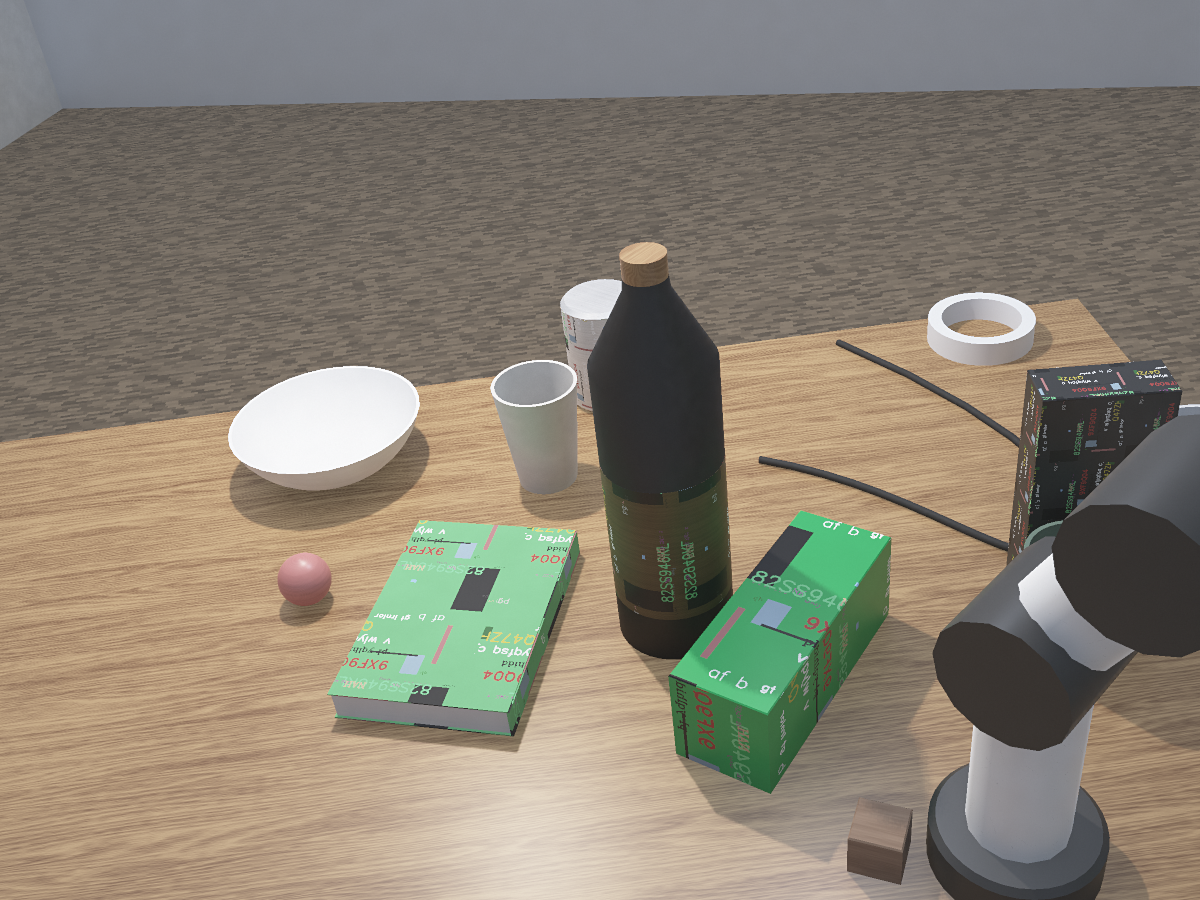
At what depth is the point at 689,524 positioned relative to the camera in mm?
863

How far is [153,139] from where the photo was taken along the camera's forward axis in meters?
4.647

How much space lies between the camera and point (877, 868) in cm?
75.8

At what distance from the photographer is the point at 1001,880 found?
716 millimetres

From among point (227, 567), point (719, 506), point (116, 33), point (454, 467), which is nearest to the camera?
point (719, 506)

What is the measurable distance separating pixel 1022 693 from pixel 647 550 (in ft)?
1.009

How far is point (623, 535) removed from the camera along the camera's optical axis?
34.74 inches

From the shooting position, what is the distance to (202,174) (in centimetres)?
430.9

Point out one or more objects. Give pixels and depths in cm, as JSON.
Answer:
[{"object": "cup", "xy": [539, 425], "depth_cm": 106.4}, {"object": "block", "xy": [879, 840], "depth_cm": 74.9}]

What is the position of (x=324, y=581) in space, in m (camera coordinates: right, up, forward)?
(-0.220, -0.105, 1.010)

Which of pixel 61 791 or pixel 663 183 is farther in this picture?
pixel 663 183

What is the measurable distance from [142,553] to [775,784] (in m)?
0.600

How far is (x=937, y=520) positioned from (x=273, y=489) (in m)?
0.592

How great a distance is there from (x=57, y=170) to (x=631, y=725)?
167.80 inches

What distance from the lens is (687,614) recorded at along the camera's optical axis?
35.77 inches

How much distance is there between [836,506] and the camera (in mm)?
1061

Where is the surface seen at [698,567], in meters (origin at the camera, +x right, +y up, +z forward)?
(0.069, -0.083, 0.888)

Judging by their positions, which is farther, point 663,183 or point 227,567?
point 663,183
